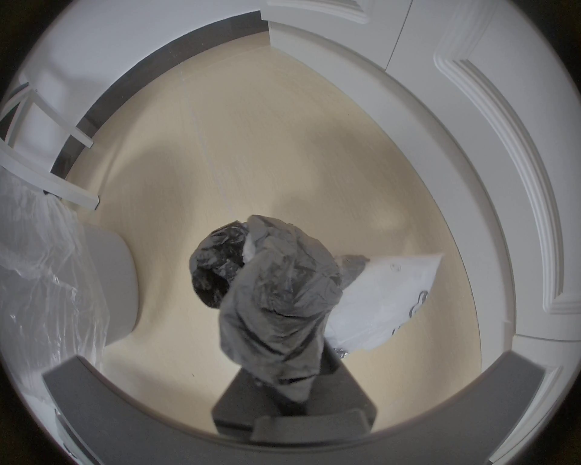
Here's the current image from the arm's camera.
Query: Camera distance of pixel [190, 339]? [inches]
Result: 6.1 in
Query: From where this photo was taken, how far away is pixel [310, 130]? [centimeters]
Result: 20.4 cm
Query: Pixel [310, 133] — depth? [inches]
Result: 8.0 in
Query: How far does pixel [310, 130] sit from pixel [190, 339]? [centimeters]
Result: 32.9 cm
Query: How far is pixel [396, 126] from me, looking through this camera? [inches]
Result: 6.8 in
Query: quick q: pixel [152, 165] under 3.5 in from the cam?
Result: no
